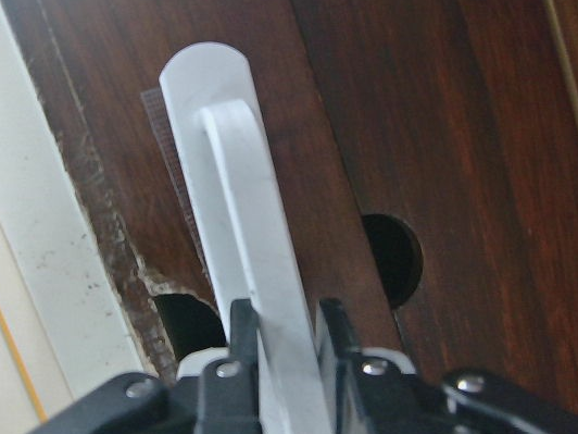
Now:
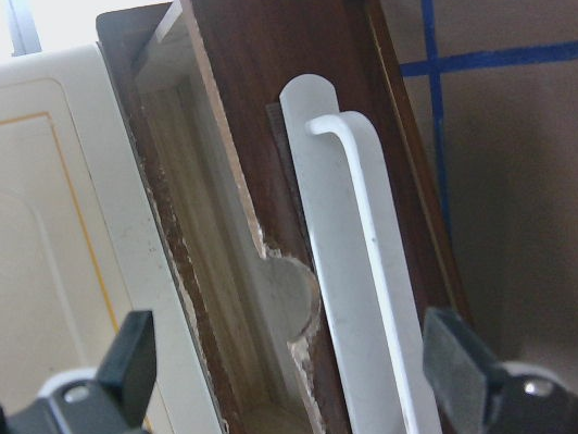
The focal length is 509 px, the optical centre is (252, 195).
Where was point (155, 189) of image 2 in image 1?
[87, 186]
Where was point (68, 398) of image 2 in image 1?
on the gripper
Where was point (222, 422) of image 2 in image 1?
out of view
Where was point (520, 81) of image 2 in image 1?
out of view
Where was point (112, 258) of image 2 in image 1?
[25, 302]
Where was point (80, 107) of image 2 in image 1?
out of view
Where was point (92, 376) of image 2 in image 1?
on the gripper
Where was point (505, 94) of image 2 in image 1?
out of view
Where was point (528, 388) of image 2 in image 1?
on the gripper
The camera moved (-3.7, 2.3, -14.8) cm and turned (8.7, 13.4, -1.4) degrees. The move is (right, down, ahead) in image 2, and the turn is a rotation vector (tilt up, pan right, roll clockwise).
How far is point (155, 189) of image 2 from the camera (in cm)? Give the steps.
In image 1: (87, 186)
Lens distortion: small
Without the rotation = (87, 186) rotated by (-8.7, -13.4, 1.4) degrees = (-61, 261)
Parallax in x = -61 - 155 = -216 px
Pixels from centre = -61 - 252 = -313 px
Depth = (focal length * move right - pixels from centre * move ahead) / parallax = (509 * (-3.7) - (-313) * (-14.8)) / (-216) = (-1883.3 - 4632.4) / (-216) = -6515.7 / (-216) = 30.2 cm
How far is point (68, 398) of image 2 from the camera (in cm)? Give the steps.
In image 1: it moves with the camera, so can't triangulate
Depth by eye ≈ 9.8 cm
